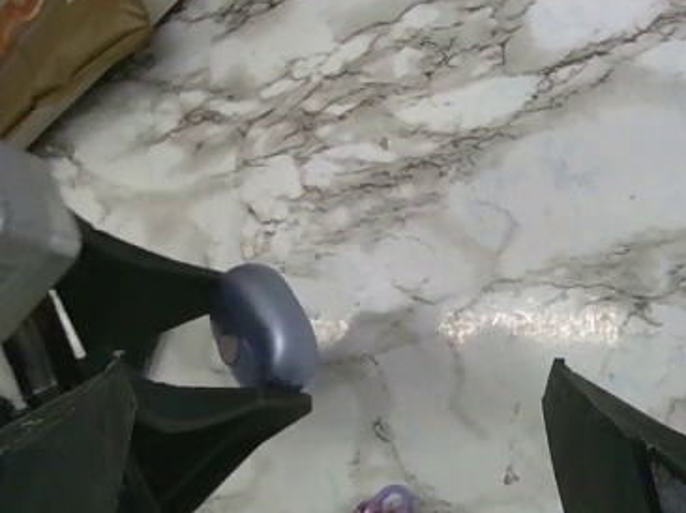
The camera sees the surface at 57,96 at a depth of 47.3 centimeters.
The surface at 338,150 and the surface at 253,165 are 5.8 centimeters apart.
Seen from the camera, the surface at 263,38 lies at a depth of 45.8 centimeters.
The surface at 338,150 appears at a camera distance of 41.2 centimeters.
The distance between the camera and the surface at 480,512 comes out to 33.0 centimeters.
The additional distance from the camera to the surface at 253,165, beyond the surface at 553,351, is 11.3 centimeters.
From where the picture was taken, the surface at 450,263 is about 36.3 centimeters away.
